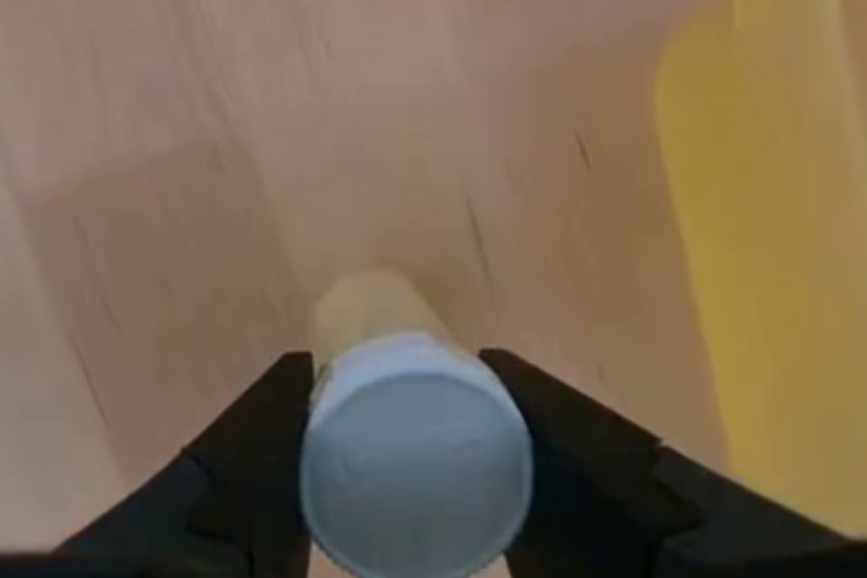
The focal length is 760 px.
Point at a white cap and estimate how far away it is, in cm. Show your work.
Location: (418, 469)
Endpoints: (304, 461), (532, 461)
Size in pixels = 532 - 304 = 228 px
Physical size ≈ 2.5 cm
Depth = focal length · physical size / size in pixels = 760 · 2.5 / 228 = 8.3 cm
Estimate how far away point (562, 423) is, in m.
0.08
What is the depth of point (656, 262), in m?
0.14
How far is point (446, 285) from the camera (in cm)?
14.2
